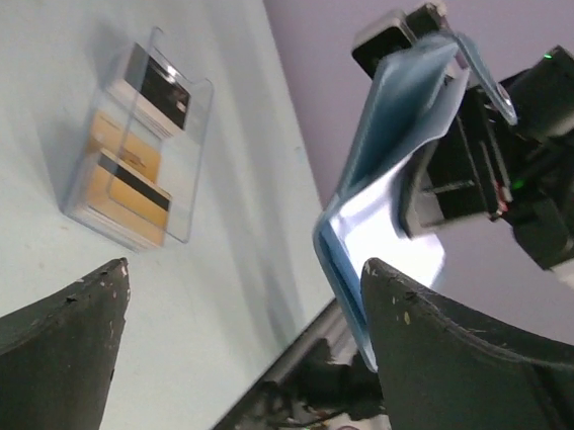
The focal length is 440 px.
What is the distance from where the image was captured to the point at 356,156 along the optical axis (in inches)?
7.22

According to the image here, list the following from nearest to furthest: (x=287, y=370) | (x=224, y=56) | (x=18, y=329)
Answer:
1. (x=18, y=329)
2. (x=287, y=370)
3. (x=224, y=56)

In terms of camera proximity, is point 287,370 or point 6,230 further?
point 287,370

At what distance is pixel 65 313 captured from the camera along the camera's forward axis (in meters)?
0.09

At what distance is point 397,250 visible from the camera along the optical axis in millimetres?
239

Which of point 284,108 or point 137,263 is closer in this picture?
point 137,263

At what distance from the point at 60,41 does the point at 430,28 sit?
1.036 feet

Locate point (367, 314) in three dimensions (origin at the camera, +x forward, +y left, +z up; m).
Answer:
(0.143, -0.026, -0.032)

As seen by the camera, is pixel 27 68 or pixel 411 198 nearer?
pixel 411 198

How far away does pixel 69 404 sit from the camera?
9.7cm

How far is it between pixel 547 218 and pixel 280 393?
14.60 inches

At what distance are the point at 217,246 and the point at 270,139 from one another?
0.26 m

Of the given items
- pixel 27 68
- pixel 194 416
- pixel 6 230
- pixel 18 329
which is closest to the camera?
pixel 18 329

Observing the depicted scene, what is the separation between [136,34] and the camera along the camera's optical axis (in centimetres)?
47.3

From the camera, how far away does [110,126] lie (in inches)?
15.97

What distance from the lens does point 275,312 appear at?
61.5 centimetres

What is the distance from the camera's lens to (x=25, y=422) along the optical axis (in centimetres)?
7.7

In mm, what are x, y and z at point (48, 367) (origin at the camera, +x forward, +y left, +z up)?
(86, 49, -32)

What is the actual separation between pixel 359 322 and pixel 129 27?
1.373 ft

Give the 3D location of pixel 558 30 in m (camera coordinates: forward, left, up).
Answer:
(0.685, -0.405, 0.277)

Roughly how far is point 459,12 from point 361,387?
1.980 feet

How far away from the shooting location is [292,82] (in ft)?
2.84

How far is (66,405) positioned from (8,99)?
12.35 inches
